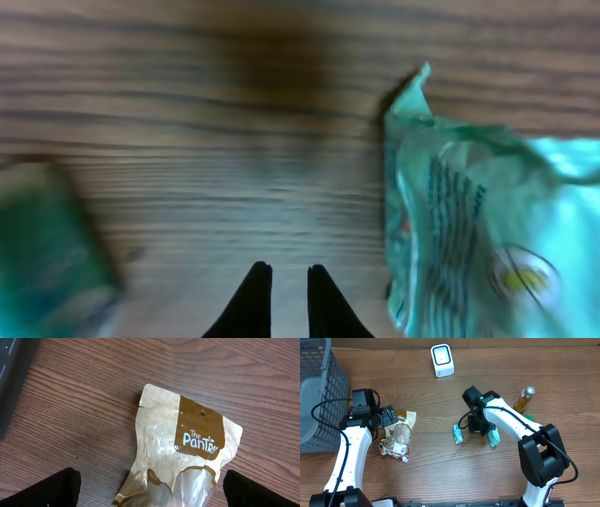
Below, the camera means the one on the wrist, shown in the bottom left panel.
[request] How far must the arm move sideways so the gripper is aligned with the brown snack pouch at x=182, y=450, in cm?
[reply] 3.3 to the right
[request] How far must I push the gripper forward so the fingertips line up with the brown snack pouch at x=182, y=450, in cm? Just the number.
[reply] 5.5
